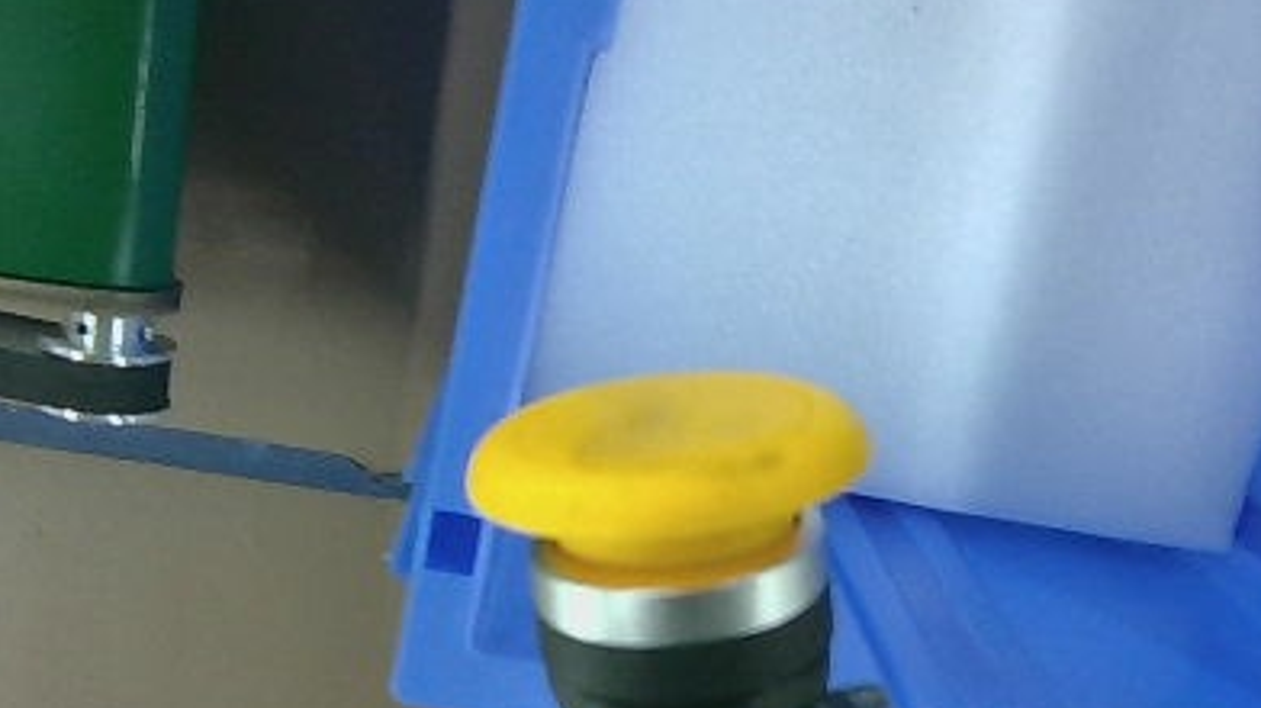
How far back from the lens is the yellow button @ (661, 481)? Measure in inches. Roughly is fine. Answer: Roughly 6in.
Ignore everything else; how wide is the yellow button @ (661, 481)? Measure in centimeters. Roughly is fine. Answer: Roughly 4cm.
